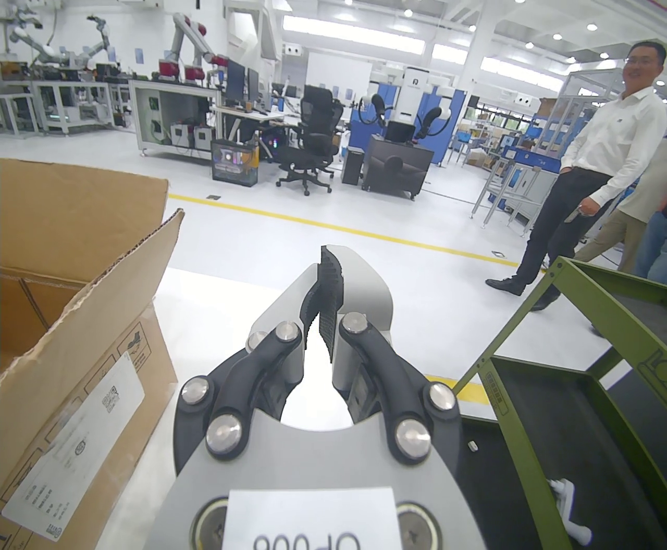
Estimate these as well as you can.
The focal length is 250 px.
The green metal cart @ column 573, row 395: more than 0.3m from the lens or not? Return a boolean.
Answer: true
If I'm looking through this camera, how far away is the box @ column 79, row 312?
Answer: about 11.0cm
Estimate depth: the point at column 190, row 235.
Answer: about 181.2cm
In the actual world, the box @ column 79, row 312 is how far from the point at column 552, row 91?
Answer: about 819.4cm
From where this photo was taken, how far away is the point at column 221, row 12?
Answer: about 419.4cm
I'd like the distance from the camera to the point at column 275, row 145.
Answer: about 377.0cm
